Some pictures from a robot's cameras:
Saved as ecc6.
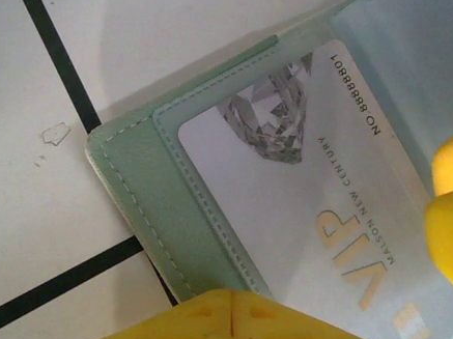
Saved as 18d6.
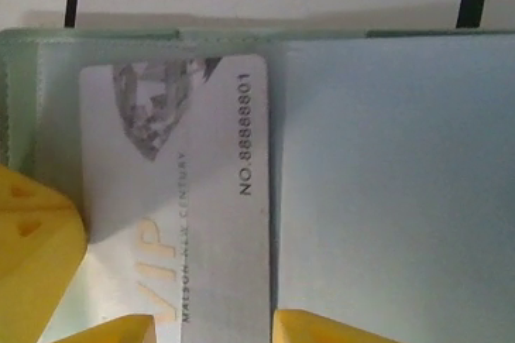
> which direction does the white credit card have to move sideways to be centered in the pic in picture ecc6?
Left
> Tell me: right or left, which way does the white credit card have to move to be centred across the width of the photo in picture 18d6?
Right
